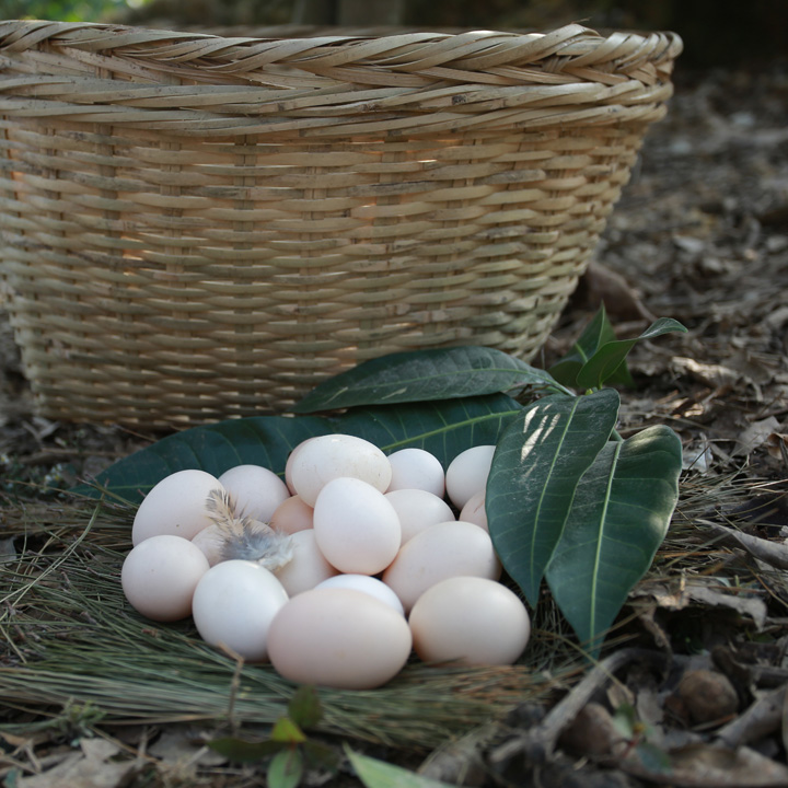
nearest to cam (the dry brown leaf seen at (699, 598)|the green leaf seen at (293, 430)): The dry brown leaf.
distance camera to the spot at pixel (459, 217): 586 millimeters.
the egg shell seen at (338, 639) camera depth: 433 millimeters.
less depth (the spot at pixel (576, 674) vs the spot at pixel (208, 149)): The spot at pixel (576, 674).
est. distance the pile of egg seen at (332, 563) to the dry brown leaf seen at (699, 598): 145 millimeters.
